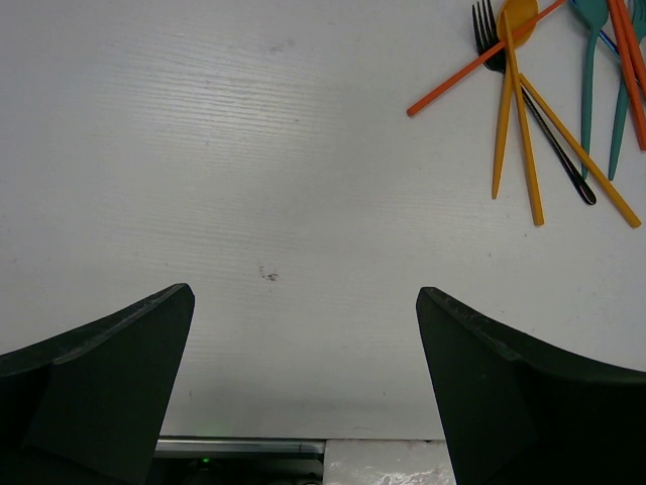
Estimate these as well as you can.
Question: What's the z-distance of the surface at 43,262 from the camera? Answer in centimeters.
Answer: 30.0 cm

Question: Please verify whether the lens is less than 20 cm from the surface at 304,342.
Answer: No

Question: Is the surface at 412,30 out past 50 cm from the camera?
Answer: No

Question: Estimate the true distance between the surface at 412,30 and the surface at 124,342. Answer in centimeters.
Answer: 33.7 cm

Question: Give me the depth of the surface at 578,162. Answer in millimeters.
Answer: 359 mm

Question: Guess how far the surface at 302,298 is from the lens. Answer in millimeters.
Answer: 329 mm

